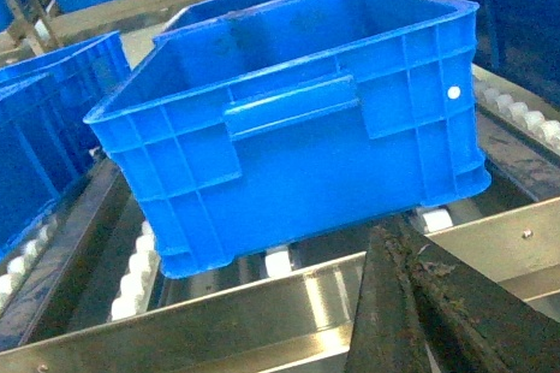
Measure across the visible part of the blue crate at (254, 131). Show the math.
True size ~ 29.1 cm
Edges: (123, 169), (470, 70)
Size in the image = sqrt((470 - 123)**2 + (169 - 70)**2) = 361 px
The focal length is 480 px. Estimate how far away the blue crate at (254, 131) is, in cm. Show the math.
Distance = focal length * true size / size in the image = 480 * 29.1 / 361 = 38.7 cm
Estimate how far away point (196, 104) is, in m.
0.36
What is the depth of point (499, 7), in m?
0.64
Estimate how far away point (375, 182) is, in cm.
42.4
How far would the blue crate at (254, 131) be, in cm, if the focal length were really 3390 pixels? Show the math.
Distance = focal length * true size / size in the image = 3390 * 29.1 / 361 = 273.3 cm
